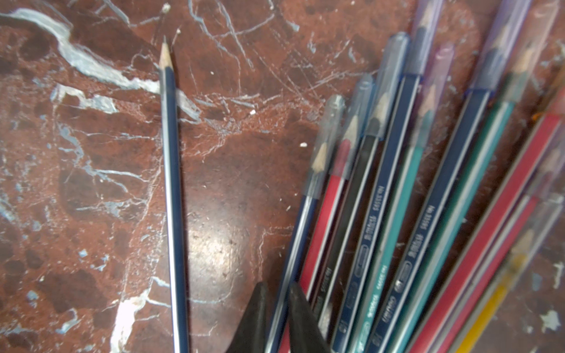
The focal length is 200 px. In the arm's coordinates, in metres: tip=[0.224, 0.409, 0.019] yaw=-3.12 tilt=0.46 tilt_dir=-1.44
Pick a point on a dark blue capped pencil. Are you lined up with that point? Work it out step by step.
Dark blue capped pencil: at (301, 232)
Where the gripper would land: (278, 284)
Error right in the image: about 0.012 m
Error up in the image: about 0.026 m
Image right, in the arm's axes = (cos(yaw), sin(yaw)) = (cos(-3.12), sin(-3.12)) = (-1.000, -0.022)
Image up, in the arm's axes = (-sin(yaw), cos(yaw)) = (0.022, -1.000)
Move = error right * image right + error up * image up = 0.012 * (-1.000, -0.022) + 0.026 * (0.022, -1.000) = (-0.011, -0.026) m
Goal = tip + move = (0.224, 0.409) + (-0.011, -0.026) = (0.213, 0.383) m
Length of the move = sqrt((-0.011)^2 + (-0.026)^2) = 0.028 m
Lined up (within 0.02 m)? 0.028 >= 0.02, so no
